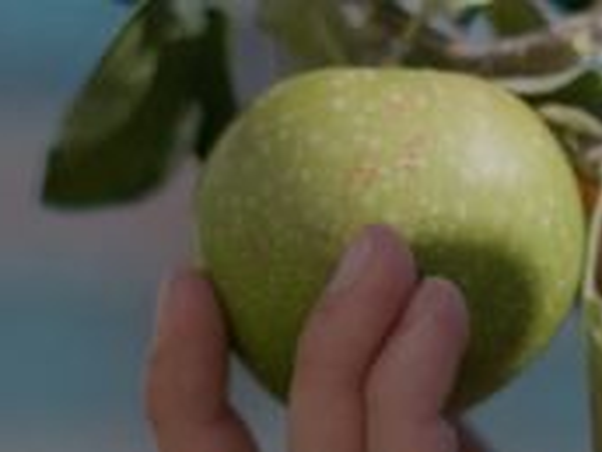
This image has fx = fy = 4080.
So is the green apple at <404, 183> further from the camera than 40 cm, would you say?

yes

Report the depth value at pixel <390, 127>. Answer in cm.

Approximately 81 cm.

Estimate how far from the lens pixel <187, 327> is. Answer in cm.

I'd estimate 83 cm.

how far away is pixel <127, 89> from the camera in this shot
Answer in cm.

Depth: 94 cm.

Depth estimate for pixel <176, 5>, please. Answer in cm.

Its depth is about 93 cm.

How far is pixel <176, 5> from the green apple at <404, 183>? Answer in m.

0.14 m

